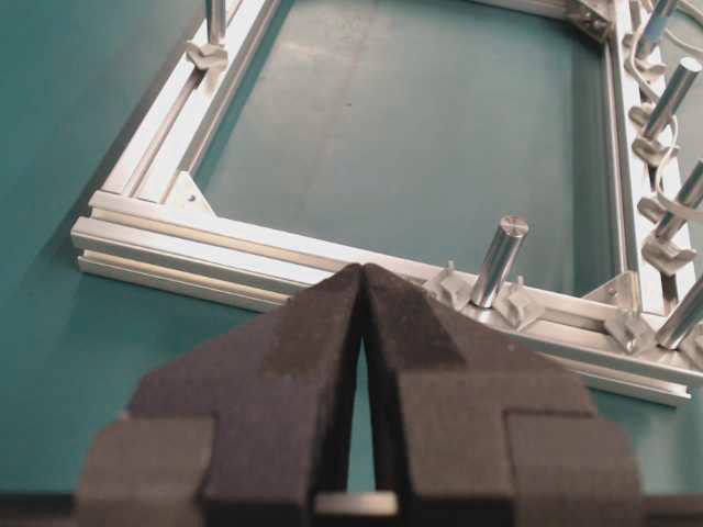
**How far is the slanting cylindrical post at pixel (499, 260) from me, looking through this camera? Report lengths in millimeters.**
Depth: 304 mm.

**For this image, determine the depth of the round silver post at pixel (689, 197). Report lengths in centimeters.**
Maybe 34 cm.

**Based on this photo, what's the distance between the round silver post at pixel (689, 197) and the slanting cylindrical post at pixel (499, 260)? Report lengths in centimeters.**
They're about 12 cm apart.

